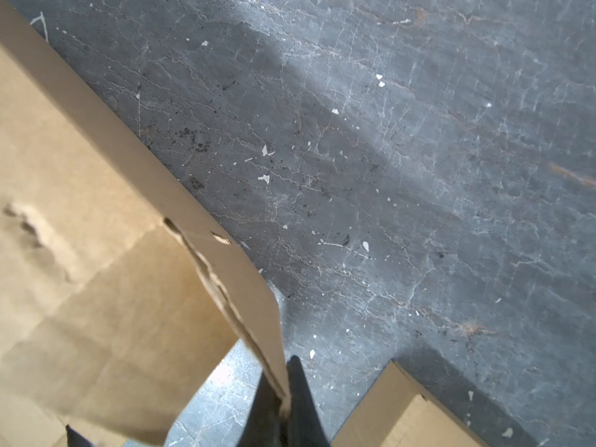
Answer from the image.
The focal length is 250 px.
Distance of the spot at (x=581, y=78) from the lens? Round it. -> The spot at (x=581, y=78) sits 27 cm from the camera.
Is the separation between the spot at (x=399, y=35) and the camera under 13 cm? Return a boolean. -> false
Where along the depth axis is the spot at (x=454, y=29), counting from the camera? Round it. -> The spot at (x=454, y=29) has a depth from the camera of 26 cm.
what depth is the spot at (x=395, y=213) at
Round it. -> The depth of the spot at (x=395, y=213) is 24 cm.
Along the viewing direction, how far away is the spot at (x=480, y=196)? Round it. -> The image puts the spot at (x=480, y=196) at a depth of 25 cm.
